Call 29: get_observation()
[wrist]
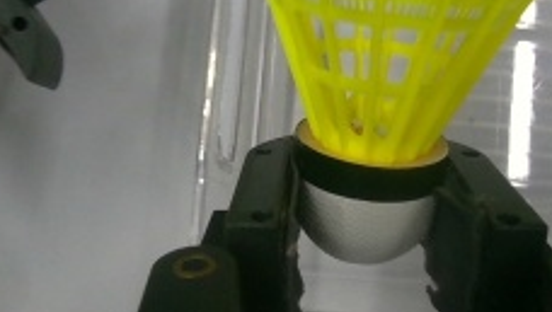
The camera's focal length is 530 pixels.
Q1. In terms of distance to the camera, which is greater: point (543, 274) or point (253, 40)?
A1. point (253, 40)

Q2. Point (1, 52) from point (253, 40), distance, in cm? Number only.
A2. 10.2

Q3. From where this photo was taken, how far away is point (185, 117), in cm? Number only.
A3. 20.6

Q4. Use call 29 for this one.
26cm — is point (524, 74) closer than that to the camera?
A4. Yes.

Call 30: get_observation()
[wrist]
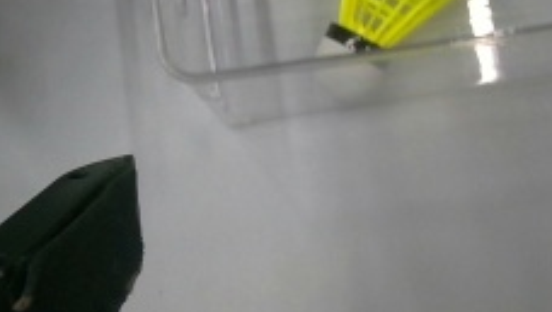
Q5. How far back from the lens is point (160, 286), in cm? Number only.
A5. 21.8

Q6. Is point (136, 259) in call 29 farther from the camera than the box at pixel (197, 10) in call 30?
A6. No.

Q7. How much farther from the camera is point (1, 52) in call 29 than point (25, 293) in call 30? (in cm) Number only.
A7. 15.5

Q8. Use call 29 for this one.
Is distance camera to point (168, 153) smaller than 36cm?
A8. Yes.

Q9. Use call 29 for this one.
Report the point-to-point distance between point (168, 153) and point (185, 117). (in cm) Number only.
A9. 1.5

